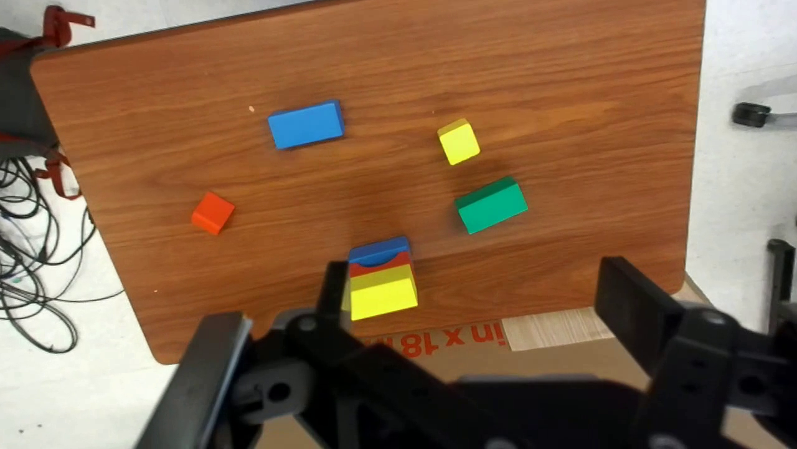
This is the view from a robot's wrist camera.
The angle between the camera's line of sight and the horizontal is 68°.
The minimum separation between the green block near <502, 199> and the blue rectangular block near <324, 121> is 12.3 cm.
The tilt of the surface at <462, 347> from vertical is 6°.
